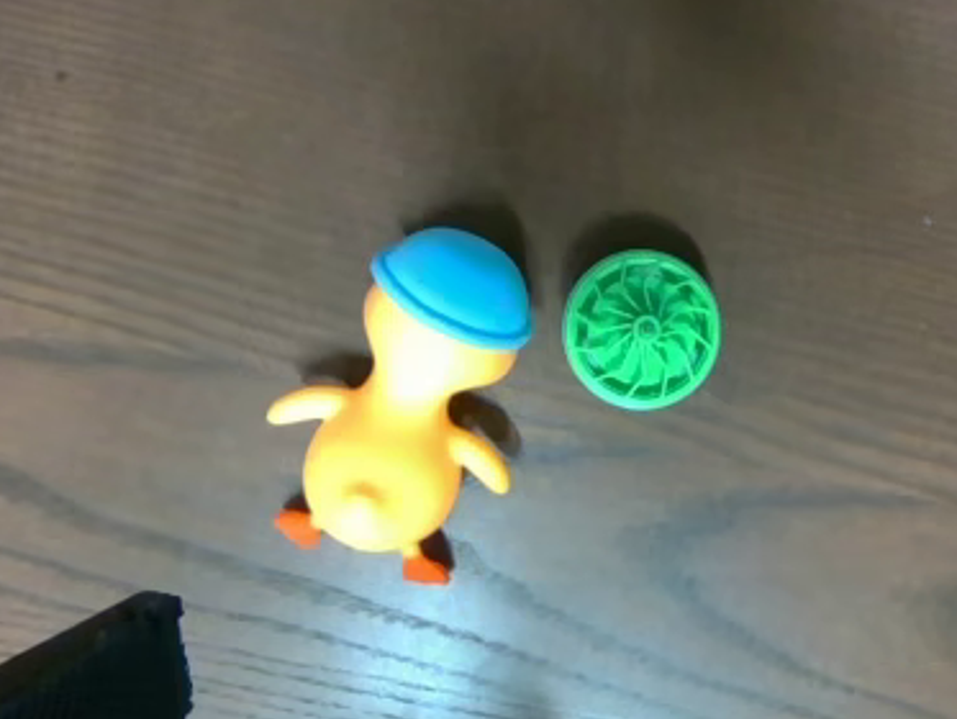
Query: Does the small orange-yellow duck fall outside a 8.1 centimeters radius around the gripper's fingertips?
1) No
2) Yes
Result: 2)
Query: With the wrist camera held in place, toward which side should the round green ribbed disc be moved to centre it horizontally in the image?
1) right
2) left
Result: 2)
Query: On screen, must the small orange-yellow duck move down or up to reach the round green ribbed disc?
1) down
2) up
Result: 2)
